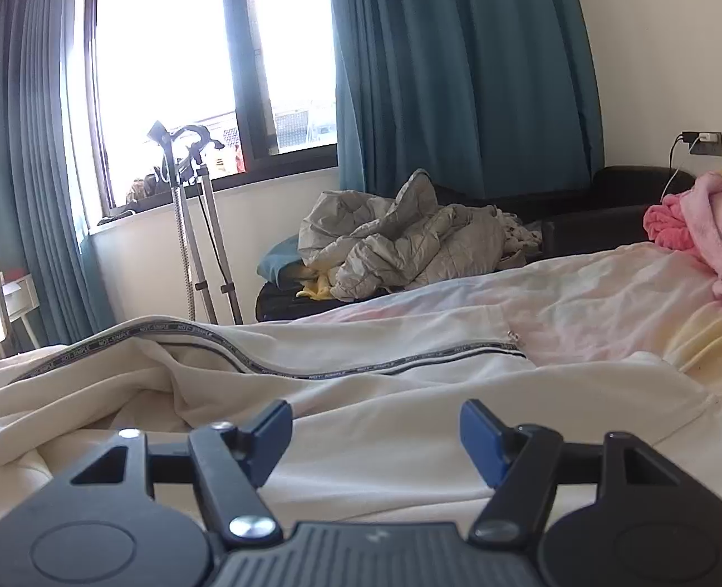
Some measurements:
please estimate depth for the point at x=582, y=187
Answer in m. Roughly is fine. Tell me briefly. Roughly 1.7 meters.
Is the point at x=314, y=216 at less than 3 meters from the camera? Yep.
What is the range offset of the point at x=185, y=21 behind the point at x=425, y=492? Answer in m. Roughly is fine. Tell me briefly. Approximately 1.3 meters.
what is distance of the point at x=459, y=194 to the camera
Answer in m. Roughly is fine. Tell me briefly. It's about 1.6 meters away.
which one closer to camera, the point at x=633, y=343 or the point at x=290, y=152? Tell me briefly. Looks like the point at x=633, y=343.
